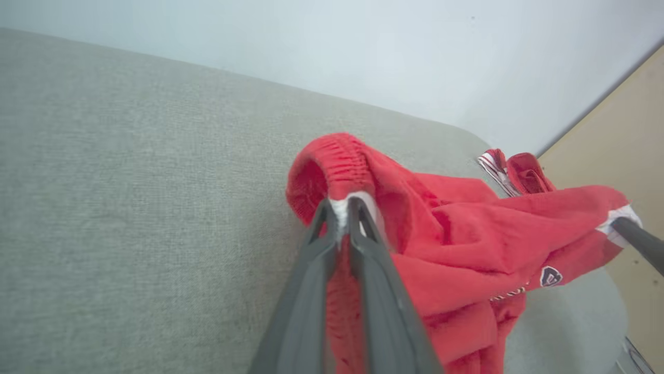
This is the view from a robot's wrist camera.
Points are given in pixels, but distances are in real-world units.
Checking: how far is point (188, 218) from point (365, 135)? Around 25 cm, point to point.
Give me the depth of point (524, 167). Its depth is about 41 cm.
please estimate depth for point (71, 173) It's 15 cm away.
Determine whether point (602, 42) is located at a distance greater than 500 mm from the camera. yes
